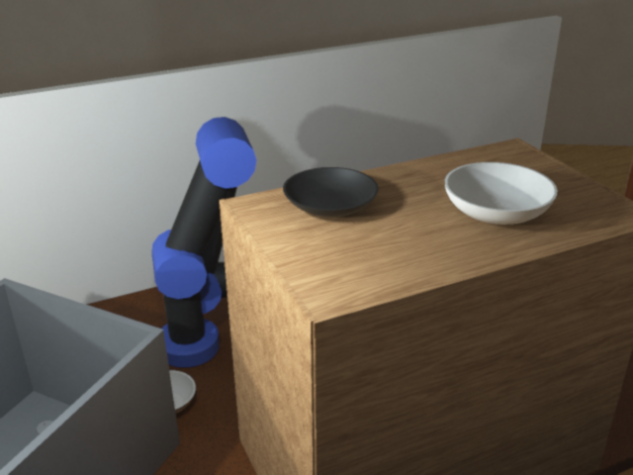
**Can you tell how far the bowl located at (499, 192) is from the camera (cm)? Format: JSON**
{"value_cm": 90.2}

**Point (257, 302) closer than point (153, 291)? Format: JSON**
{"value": true}

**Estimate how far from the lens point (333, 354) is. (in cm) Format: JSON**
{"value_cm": 71.6}

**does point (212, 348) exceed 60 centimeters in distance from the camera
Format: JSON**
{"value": true}

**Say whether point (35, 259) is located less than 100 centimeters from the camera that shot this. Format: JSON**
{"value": false}

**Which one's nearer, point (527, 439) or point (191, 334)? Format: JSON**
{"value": "point (527, 439)"}

